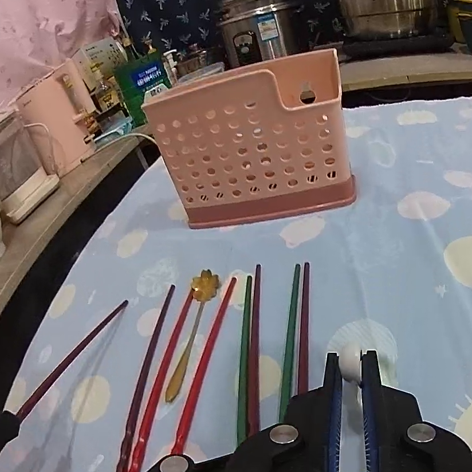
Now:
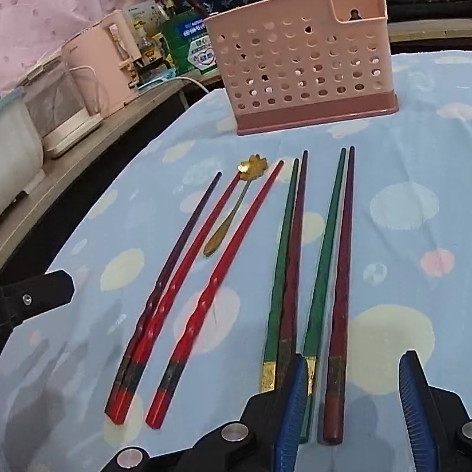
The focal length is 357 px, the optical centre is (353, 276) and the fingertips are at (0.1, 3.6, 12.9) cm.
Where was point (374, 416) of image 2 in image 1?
out of view
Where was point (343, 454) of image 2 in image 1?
out of view
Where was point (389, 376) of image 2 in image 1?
out of view
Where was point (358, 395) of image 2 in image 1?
out of view
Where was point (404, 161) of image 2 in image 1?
[361, 286]
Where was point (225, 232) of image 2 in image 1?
[184, 373]
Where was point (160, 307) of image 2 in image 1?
[133, 461]
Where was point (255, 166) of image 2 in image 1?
[207, 285]
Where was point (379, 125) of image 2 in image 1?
[335, 226]
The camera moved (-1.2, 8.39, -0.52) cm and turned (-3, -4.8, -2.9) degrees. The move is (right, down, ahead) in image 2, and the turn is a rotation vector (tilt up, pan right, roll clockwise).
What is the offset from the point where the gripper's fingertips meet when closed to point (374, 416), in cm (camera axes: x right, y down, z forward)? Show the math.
Same point in image 1: out of view, so can't triangulate
Estimated depth ~ 14.2 cm
Right of the camera ~ 0.9 cm
Down from the camera ~ 5.9 cm
Offset = (right, down, depth) - fingertips = (0.9, 5.9, 14.2) - (0.1, 3.6, 12.9) = (0.8, 2.3, 1.3) cm
Would the fingertips close on that exact spot? no
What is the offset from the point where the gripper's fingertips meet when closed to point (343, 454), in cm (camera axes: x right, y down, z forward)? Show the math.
Same point in image 1: out of view, so can't triangulate
Estimated depth ~ 13.2 cm
Right of the camera ~ -0.4 cm
Down from the camera ~ 7.2 cm
Offset = (right, down, depth) - fingertips = (-0.4, 7.2, 13.2) - (0.1, 3.6, 12.9) = (-0.5, 3.6, 0.3) cm
Would the fingertips close on that exact spot? no
